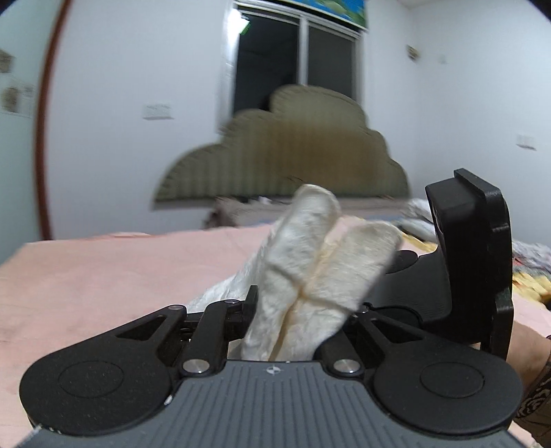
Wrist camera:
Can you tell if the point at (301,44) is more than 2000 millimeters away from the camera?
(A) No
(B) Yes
A
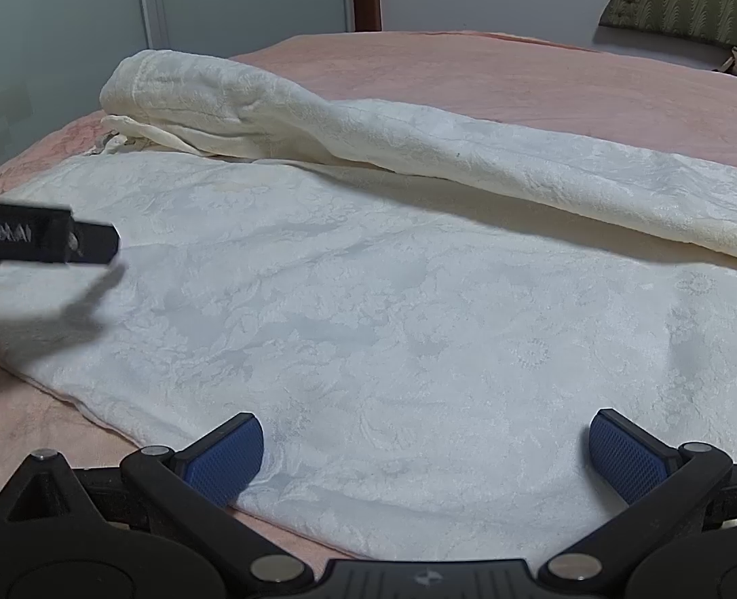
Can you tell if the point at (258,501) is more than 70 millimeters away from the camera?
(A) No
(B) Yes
B
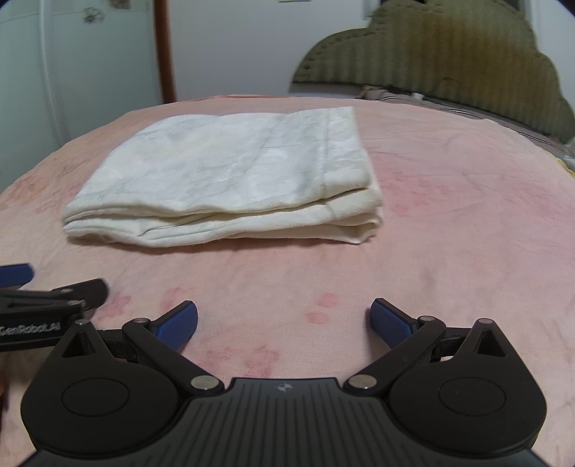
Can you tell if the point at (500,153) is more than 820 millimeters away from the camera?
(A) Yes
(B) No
B
